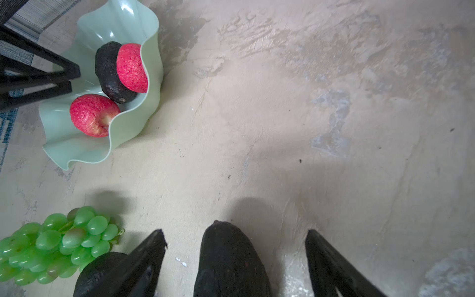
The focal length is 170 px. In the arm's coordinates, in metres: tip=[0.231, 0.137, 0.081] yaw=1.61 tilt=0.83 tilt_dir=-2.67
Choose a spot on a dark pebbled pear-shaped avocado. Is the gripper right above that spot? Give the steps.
Dark pebbled pear-shaped avocado: at (114, 89)
Going straight down, the gripper lands at: (264, 223)
Gap right in the image ≈ -0.195 m
Gap up in the image ≈ 0.159 m
Image right, in the arm's axes = (cos(yaw), sin(yaw)) = (cos(1.61), sin(1.61)) = (-0.039, 0.999)
Image up, in the arm's axes = (-sin(yaw), cos(yaw)) = (-0.999, -0.039)
Move = gap right * image right + gap up * image up = -0.195 * (-0.039, 0.999) + 0.159 * (-0.999, -0.039) = (-0.151, -0.201) m
Goal = tip + move = (0.231, 0.137) + (-0.151, -0.201) = (0.080, -0.064) m
Distance to move = sqrt((-0.151)^2 + (-0.201)^2) = 0.251 m
Lined up (within 0.02 m)? 0.251 >= 0.02, so no
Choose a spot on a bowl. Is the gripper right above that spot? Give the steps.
Bowl: at (124, 22)
Going straight down, the gripper lands at: (264, 223)
Gap right in the image ≈ -0.187 m
Gap up in the image ≈ 0.259 m
Image right, in the arm's axes = (cos(yaw), sin(yaw)) = (cos(1.61), sin(1.61)) = (-0.039, 0.999)
Image up, in the arm's axes = (-sin(yaw), cos(yaw)) = (-0.999, -0.039)
Move = gap right * image right + gap up * image up = -0.187 * (-0.039, 0.999) + 0.259 * (-0.999, -0.039) = (-0.251, -0.197) m
Goal = tip + move = (0.231, 0.137) + (-0.251, -0.197) = (-0.020, -0.060) m
Distance to move = sqrt((-0.251)^2 + (-0.197)^2) = 0.319 m
Lined up (within 0.02 m)? 0.319 >= 0.02, so no
